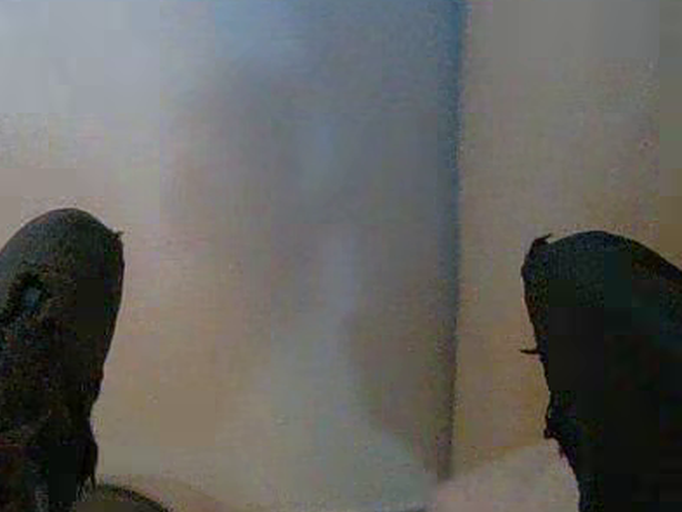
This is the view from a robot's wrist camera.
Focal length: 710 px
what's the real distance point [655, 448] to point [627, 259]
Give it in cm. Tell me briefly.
roughly 2.4 cm

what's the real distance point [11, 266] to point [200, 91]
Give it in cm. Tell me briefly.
roughly 24.6 cm

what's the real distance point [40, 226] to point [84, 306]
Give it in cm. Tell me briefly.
roughly 1.4 cm

